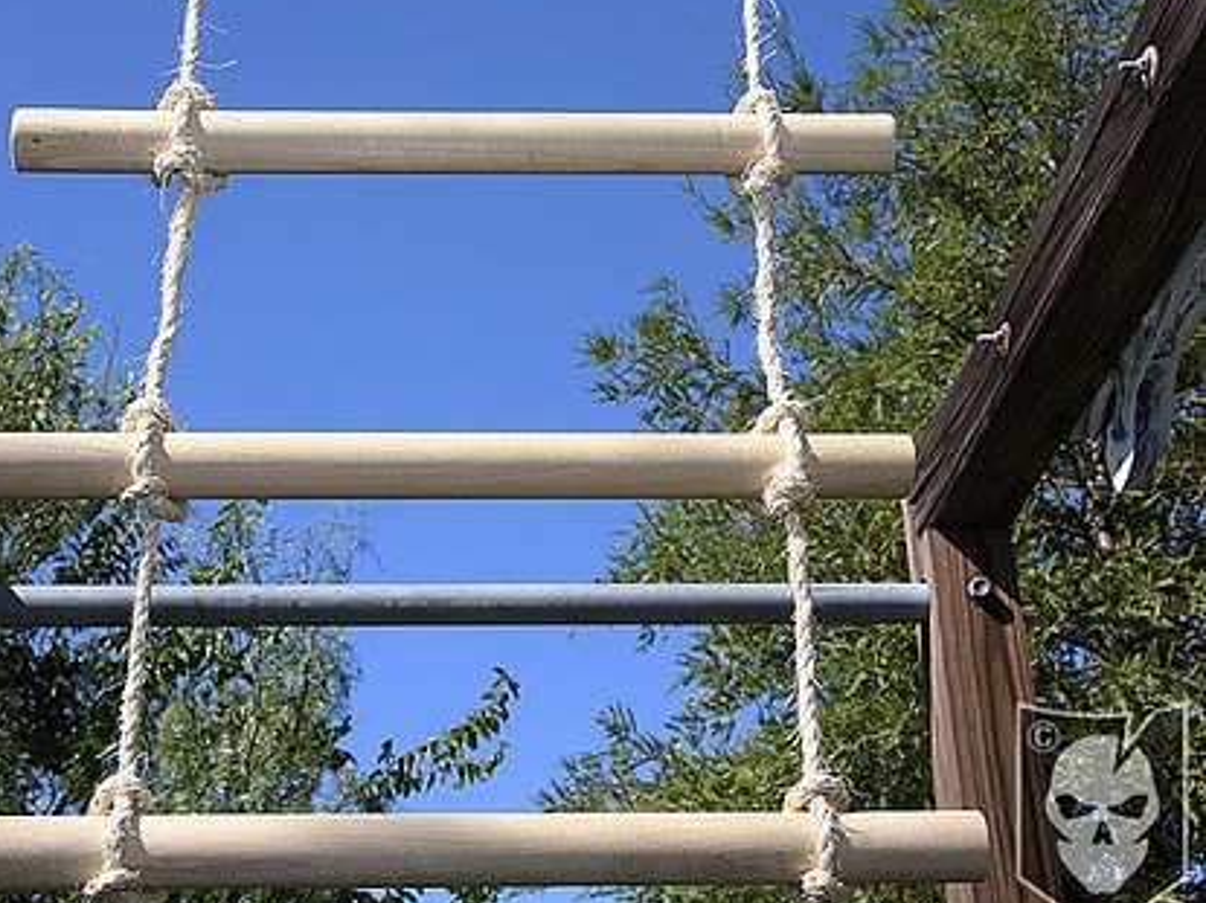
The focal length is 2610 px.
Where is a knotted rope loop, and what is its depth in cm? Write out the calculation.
Position in the image: (146, 460)
Opposite edges: (143, 399), (155, 518)
Apparent size = sqrt((155 - 143)**2 + (518 - 399)**2) = 120 px
Actual size ~ 5.8 cm
Distance from the camera = focal length * actual size / apparent size = 2610 * 5.8 / 120 = 126.2 cm
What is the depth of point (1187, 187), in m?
1.190
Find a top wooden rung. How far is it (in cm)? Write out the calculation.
Position in the image: (440, 146)
Opposite edges: (13, 137), (893, 146)
Apparent size = sqrt((893 - 13)**2 + (146 - 137)**2) = 880 px
Actual size ~ 44.8 cm
Distance from the camera = focal length * actual size / apparent size = 2610 * 44.8 / 880 = 132.9 cm
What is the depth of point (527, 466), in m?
1.263
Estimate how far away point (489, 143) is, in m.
1.324
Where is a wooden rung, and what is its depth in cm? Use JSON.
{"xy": [469, 855], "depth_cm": 116.9}
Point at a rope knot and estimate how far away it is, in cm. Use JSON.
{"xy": [826, 837], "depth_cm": 118.8}
